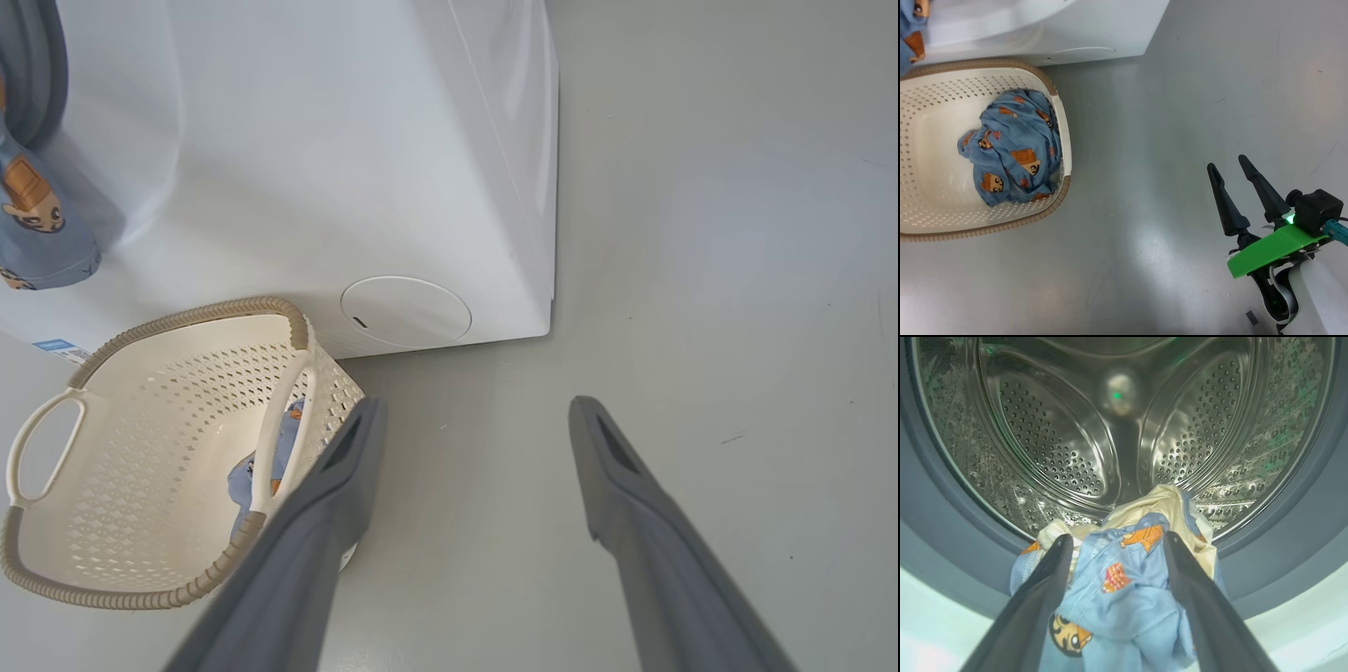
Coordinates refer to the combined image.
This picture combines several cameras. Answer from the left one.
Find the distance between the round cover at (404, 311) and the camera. 0.371 meters
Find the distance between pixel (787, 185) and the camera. 0.375 meters
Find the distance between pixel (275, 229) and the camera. 0.299 meters
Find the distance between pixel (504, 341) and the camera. 0.419 meters
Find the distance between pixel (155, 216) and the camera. 0.303 meters
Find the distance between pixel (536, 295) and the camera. 0.347 meters
